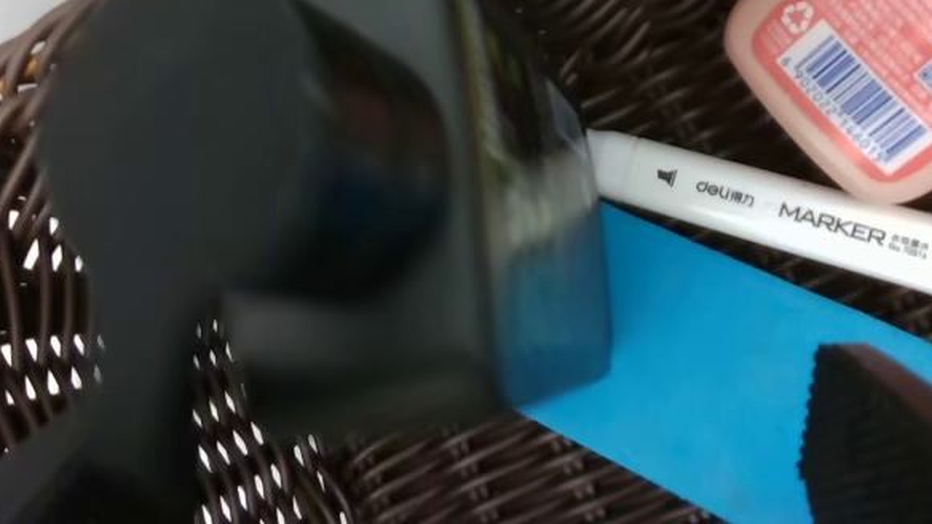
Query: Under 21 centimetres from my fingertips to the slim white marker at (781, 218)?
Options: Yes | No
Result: Yes
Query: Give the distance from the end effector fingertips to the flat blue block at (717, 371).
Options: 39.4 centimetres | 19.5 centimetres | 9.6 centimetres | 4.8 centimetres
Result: 9.6 centimetres
